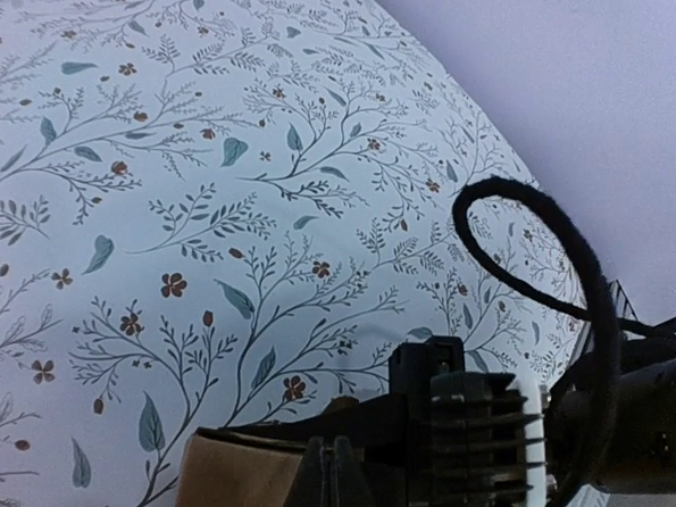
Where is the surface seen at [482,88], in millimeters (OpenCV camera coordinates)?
(253, -288, 603)

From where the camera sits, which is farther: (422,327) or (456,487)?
(422,327)

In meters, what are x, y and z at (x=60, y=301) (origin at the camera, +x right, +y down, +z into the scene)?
(-0.155, 0.027, 0.178)

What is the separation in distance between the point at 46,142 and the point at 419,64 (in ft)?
1.68

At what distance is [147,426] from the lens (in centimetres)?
17.4

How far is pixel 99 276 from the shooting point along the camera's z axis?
19.6 cm

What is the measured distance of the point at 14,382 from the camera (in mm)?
146

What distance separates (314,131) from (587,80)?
45.7 centimetres

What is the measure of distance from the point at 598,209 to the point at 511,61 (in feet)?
0.93

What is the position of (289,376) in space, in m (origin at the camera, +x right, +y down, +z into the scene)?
(-0.030, 0.075, 0.228)

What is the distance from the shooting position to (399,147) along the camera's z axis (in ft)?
1.30

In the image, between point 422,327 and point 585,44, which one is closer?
point 422,327

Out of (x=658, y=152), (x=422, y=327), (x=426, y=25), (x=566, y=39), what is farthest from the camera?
(x=426, y=25)

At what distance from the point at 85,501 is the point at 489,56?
0.74m

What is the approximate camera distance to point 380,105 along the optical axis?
0.42 metres

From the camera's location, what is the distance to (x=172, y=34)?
0.32 metres

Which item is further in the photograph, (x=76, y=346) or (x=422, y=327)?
(x=422, y=327)

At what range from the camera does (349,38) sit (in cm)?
47.2

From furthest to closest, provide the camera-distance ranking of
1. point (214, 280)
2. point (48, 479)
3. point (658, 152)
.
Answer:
1. point (658, 152)
2. point (214, 280)
3. point (48, 479)

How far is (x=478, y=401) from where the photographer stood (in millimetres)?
72

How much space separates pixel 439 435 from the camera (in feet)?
0.23

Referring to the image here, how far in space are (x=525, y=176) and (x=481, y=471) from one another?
55.6cm

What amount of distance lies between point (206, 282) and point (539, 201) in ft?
0.63
